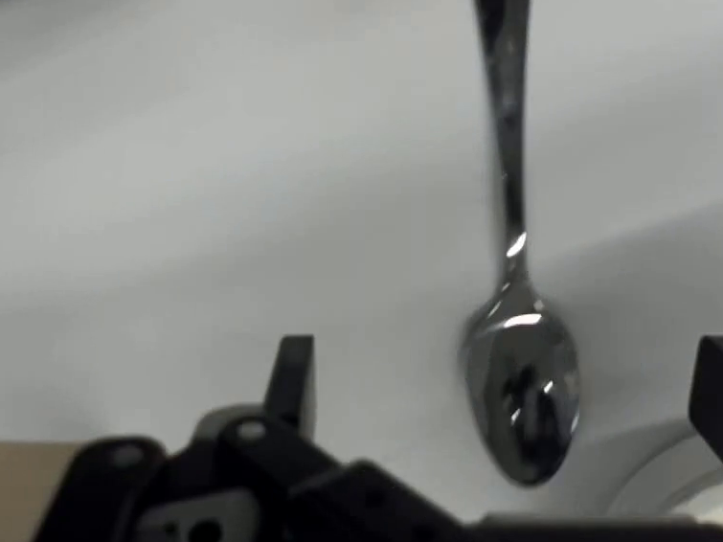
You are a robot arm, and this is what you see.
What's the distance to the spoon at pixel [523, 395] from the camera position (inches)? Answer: I'd estimate 9.5 in.
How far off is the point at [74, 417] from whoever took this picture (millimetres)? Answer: 254 mm from the camera.
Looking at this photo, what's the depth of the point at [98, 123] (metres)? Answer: The camera is 0.220 m from the point at [98, 123].
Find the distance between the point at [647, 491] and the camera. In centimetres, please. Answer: That's 24.7 cm.
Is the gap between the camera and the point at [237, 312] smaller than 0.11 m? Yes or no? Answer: no
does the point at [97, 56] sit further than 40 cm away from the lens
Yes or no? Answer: no
